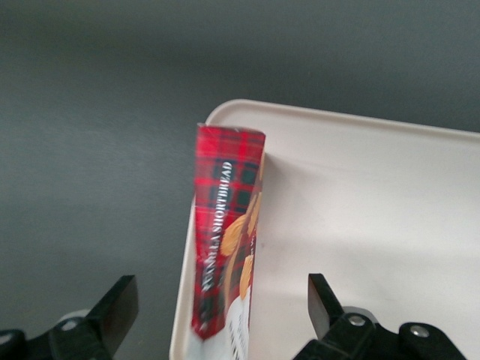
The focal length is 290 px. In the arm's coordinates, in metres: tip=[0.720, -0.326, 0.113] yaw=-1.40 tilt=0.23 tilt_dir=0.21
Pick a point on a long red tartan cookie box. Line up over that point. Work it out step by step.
Long red tartan cookie box: at (225, 240)
Going straight down, the gripper lands at: (220, 277)
Gap right in the image ≈ 0.004 m
Gap up in the image ≈ 0.021 m
Image right, in the arm's axes = (cos(yaw), sin(yaw)) = (cos(-1.40), sin(-1.40)) = (0.170, -0.985)
Image up, in the arm's axes = (-sin(yaw), cos(yaw)) = (0.985, 0.170)
Move = gap right × image right + gap up × image up = 0.004 × (0.170, -0.985) + 0.021 × (0.985, 0.170) = (0.021, 0.000) m
Goal = tip + move = (0.720, -0.326) + (0.021, 0.000) = (0.741, -0.326) m
Length of the move = √(0.021² + 0.000²) = 0.021 m
Already lined up (within 0.02 m)? 0.021 ≥ 0.02, so no
